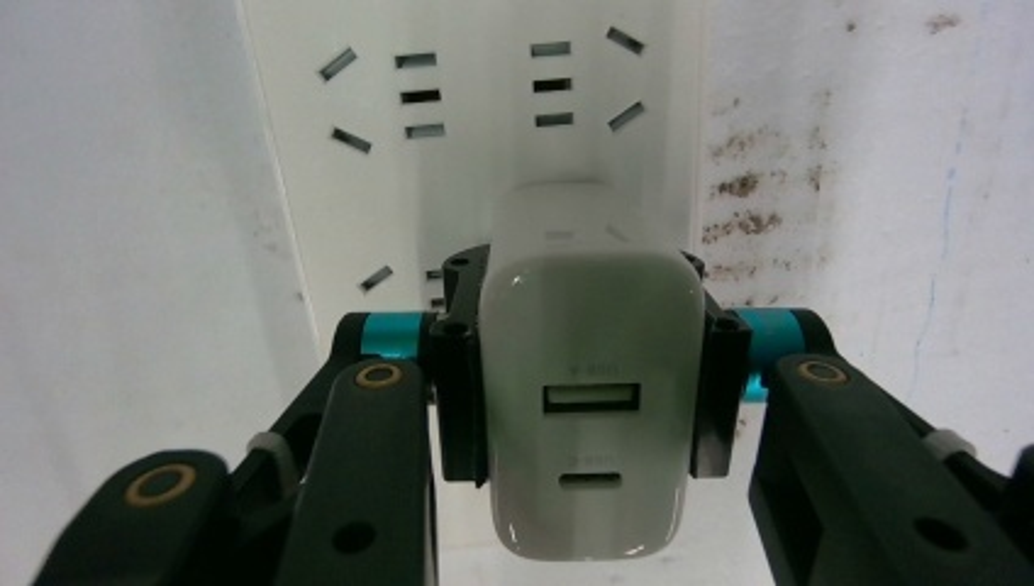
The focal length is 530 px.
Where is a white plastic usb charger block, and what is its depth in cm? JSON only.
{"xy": [591, 294], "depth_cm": 7.1}
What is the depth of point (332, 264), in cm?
11.1
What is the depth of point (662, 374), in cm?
7.5
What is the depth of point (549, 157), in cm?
10.6
